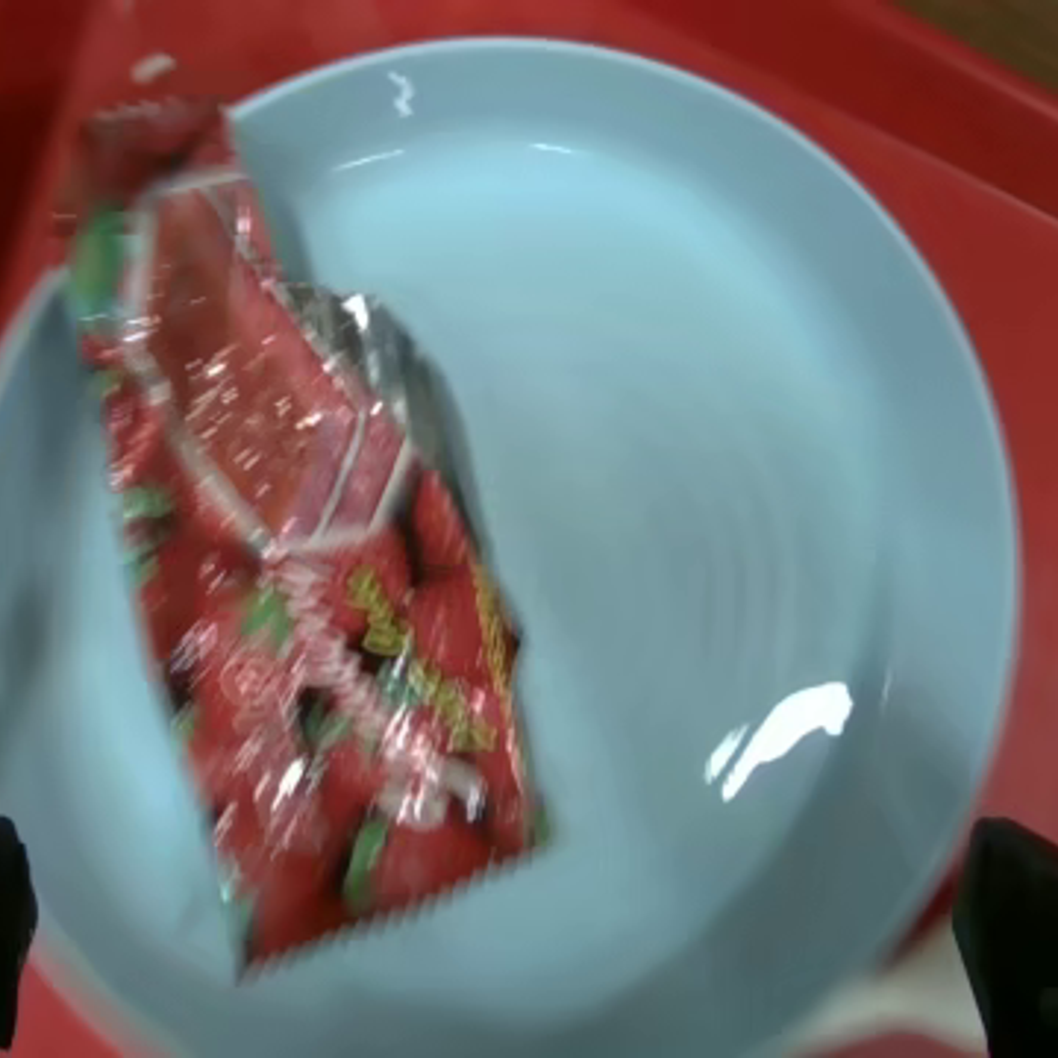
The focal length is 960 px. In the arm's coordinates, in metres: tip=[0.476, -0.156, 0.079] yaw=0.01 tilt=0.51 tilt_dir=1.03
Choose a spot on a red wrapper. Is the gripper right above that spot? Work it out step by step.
Red wrapper: at (333, 636)
Going straight down, the gripper lands at: (381, 720)
Gap right in the image: about -0.009 m
Gap up in the image: about 0.015 m
Image right, in the arm's axes = (cos(yaw), sin(yaw)) = (cos(0.01), sin(0.01)) = (1.000, 0.010)
Image up, in the arm's axes = (-sin(yaw), cos(yaw)) = (-0.010, 1.000)
Move = gap right * image right + gap up * image up = -0.009 * (1.000, 0.010) + 0.015 * (-0.010, 1.000) = (-0.009, 0.015) m
New position = tip + move = (0.476, -0.156) + (-0.009, 0.015) = (0.467, -0.141) m
Length of the move = sqrt((-0.009)^2 + 0.015^2) = 0.017 m
Lined up (within 0.02 m)? 0.017 < 0.02, so yes
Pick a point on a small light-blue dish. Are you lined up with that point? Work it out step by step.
Small light-blue dish: at (671, 307)
Going straight down, the gripper lands at: (381, 720)
Gap right in the image: about 0.055 m
Gap up in the image: about 0.074 m
Image right, in the arm's axes = (cos(yaw), sin(yaw)) = (cos(0.01), sin(0.01)) = (1.000, 0.010)
Image up, in the arm's axes = (-sin(yaw), cos(yaw)) = (-0.010, 1.000)
Move = gap right * image right + gap up * image up = 0.055 * (1.000, 0.010) + 0.074 * (-0.010, 1.000) = (0.054, 0.075) m
New position = tip + move = (0.476, -0.156) + (0.054, 0.075) = (0.530, -0.081) m
Length of the move = sqrt(0.054^2 + 0.075^2) = 0.092 m
Lined up (within 0.02 m)? 0.092 >= 0.02, so no
